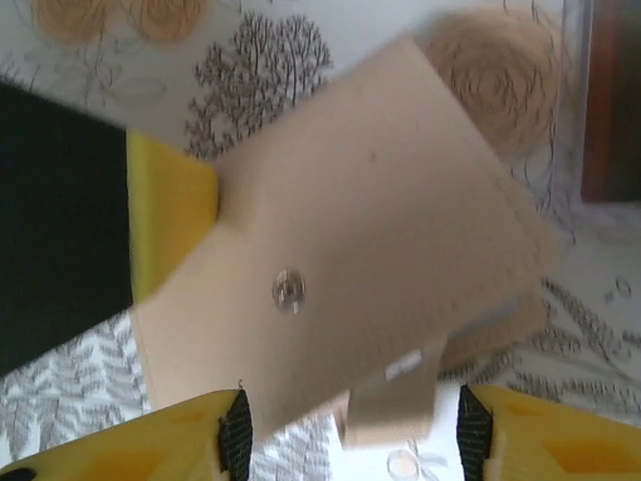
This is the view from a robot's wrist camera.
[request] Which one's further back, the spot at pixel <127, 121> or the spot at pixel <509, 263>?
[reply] spot at pixel <127, 121>
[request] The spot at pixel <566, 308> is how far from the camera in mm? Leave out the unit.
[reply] 117
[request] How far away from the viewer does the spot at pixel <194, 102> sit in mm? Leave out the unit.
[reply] 155
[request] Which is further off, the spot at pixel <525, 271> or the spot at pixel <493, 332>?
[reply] spot at pixel <493, 332>
